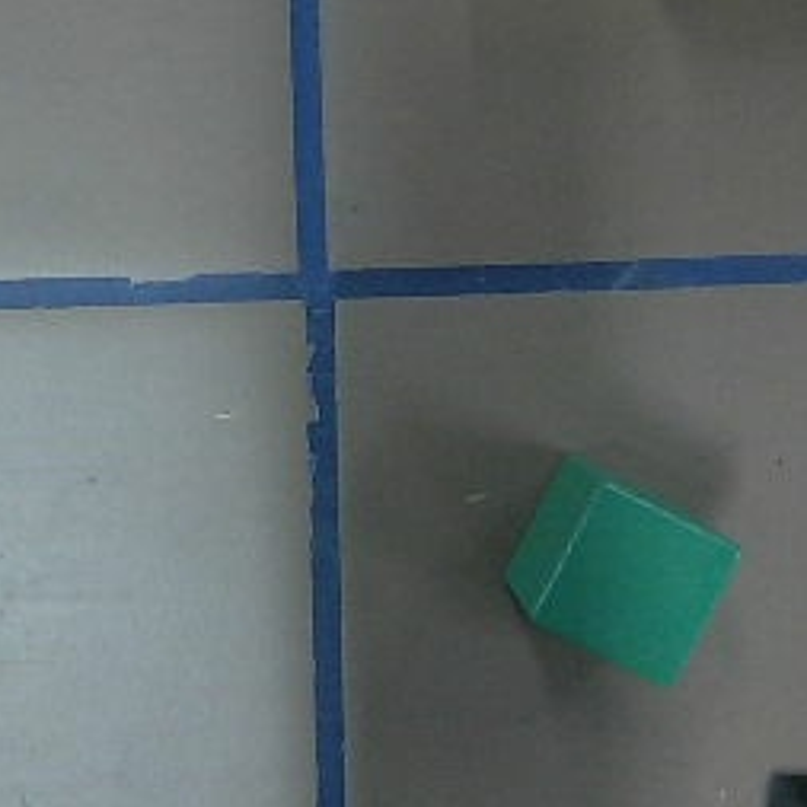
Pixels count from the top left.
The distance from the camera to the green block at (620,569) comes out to 0.45 metres.
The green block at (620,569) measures 0.06 metres across.
